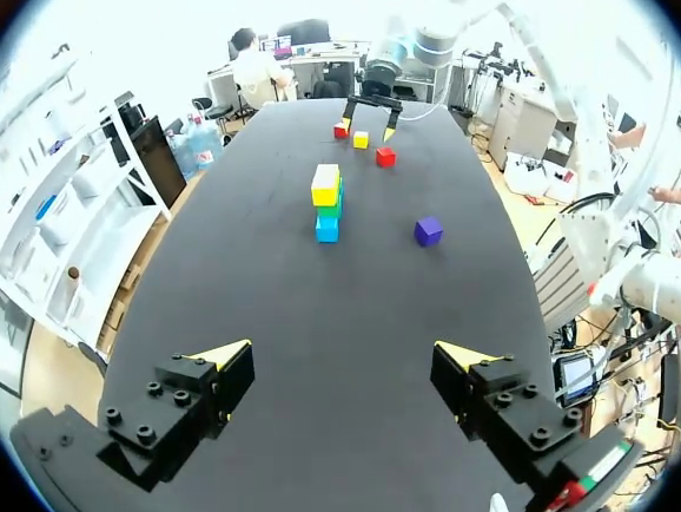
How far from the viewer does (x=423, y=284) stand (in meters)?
0.328

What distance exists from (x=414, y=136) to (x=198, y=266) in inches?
23.28

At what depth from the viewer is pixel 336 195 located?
332mm

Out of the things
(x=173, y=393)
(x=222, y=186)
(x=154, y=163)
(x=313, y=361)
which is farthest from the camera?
(x=154, y=163)

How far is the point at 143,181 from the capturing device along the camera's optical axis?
123.3 centimetres

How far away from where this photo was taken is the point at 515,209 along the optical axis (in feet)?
4.930

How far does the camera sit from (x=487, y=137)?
2.021 m

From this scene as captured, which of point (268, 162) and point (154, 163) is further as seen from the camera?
point (154, 163)

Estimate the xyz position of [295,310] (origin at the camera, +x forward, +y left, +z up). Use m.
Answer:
(0.315, 0.059, -0.071)

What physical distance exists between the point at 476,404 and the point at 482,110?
2.849m

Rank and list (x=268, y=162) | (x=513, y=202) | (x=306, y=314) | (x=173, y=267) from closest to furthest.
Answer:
(x=306, y=314)
(x=173, y=267)
(x=268, y=162)
(x=513, y=202)

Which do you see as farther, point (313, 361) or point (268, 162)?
point (268, 162)

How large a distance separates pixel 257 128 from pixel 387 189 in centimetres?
48.9

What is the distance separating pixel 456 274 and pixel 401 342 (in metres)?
0.135

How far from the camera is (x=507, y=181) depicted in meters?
1.642

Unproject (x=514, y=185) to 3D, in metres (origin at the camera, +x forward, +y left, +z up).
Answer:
(1.583, -1.399, 0.563)

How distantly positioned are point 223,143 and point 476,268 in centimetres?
245.3

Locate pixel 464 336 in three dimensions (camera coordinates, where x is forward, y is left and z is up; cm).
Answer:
(27.8, -15.9, -10.4)

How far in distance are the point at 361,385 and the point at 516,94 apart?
7.276ft

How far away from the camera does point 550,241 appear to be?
1.304 m

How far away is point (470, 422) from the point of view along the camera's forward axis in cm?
6.3

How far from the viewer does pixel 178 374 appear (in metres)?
0.061
